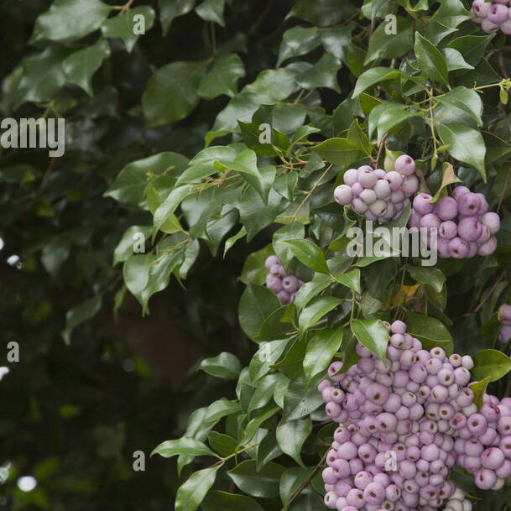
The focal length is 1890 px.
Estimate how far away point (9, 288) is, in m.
2.009
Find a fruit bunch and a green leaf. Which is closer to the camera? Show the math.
Fruit bunch: at (412, 444), depth ≈ 126.8 cm
Green leaf: at (70, 18), depth ≈ 169.2 cm
Compare the depths: 126.8 < 169.2
Closer: fruit bunch
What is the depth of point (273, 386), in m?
1.330
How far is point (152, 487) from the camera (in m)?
1.999
